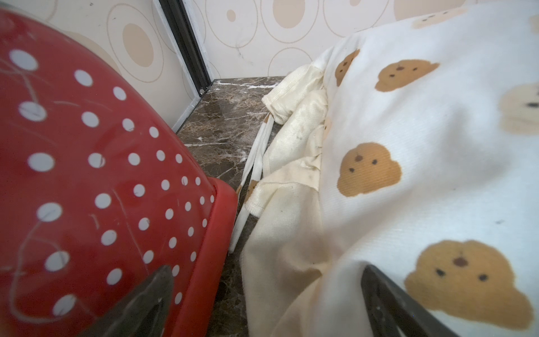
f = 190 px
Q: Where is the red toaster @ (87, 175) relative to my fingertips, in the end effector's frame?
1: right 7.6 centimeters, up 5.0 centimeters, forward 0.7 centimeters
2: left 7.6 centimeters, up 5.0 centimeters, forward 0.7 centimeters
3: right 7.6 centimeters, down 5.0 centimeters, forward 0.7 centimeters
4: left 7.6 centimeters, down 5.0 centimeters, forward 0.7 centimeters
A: 2
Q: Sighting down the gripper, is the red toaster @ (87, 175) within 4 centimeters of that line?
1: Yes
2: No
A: 2
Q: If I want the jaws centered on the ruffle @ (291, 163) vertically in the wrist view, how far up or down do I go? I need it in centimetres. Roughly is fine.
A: up 1 centimeter
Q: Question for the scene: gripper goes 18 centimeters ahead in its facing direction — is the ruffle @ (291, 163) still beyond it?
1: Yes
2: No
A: 2
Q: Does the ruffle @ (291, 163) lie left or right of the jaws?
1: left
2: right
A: 2
